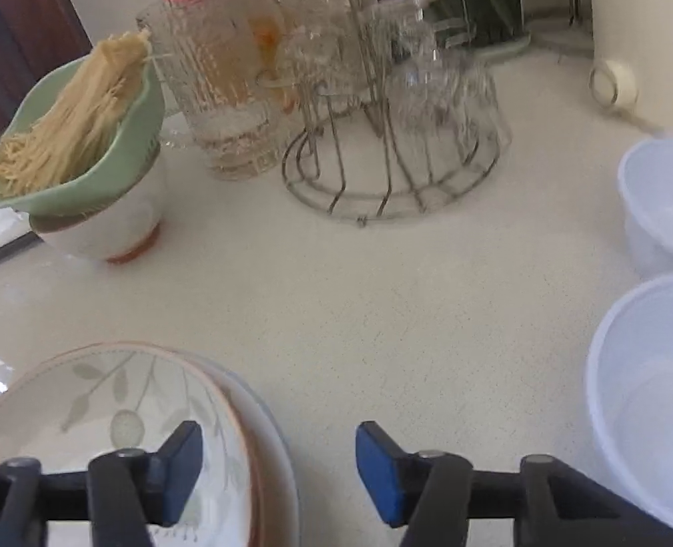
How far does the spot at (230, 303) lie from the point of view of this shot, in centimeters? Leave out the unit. 30.3
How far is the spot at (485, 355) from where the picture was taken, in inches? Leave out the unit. 9.5
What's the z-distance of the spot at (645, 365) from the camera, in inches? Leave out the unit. 8.0
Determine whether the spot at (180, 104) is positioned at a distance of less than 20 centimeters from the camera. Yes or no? No
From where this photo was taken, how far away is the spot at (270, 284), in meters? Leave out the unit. 0.307
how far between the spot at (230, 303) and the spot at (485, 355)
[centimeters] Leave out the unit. 15.9
